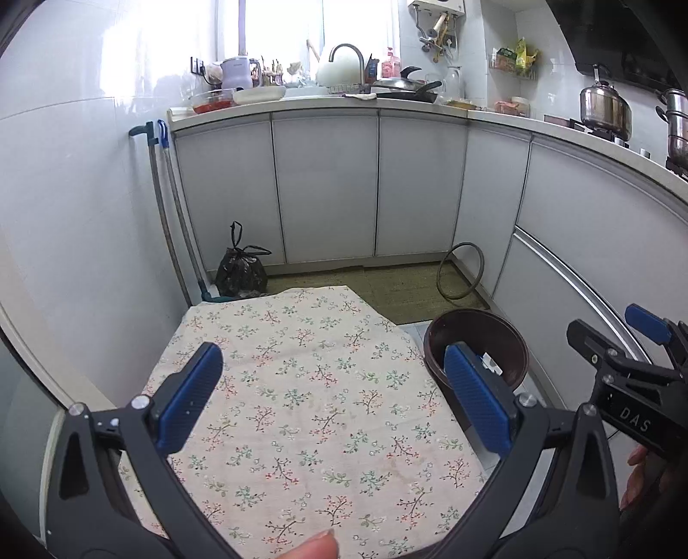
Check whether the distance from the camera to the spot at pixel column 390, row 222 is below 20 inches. no
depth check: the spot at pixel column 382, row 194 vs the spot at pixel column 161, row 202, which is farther the spot at pixel column 382, row 194
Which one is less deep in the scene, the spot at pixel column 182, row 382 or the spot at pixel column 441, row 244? the spot at pixel column 182, row 382
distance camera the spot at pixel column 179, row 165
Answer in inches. around 33.8 inches
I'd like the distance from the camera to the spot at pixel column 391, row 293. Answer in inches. around 43.5 inches
